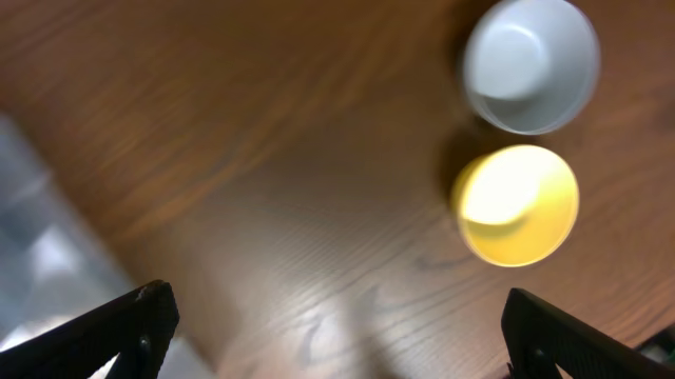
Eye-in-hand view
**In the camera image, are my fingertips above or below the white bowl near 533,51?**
below

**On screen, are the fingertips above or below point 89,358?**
above

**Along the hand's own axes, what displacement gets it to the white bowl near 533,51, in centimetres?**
19.9 cm to the right, 5.5 cm up and 29.9 cm forward

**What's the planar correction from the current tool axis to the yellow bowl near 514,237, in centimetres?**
19.2 cm to the right and 13.0 cm down

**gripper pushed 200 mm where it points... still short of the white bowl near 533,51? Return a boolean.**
true

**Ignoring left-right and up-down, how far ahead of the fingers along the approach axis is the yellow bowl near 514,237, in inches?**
about 9.5 in

